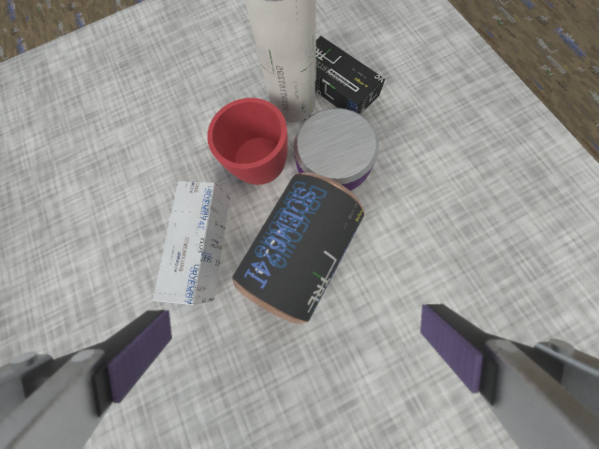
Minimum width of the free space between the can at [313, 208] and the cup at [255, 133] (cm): 2.2
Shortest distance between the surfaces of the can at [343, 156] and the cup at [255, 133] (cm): 0.6
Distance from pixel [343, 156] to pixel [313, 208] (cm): 8.0
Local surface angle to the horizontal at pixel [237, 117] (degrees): 86
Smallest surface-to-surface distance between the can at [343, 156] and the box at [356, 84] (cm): 1.3
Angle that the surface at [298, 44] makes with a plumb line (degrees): 0
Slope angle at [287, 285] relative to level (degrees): 17
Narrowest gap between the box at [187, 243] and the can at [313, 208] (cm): 3.0
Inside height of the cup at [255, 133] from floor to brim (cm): 4.9
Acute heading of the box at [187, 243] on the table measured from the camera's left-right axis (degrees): 85
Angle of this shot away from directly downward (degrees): 14
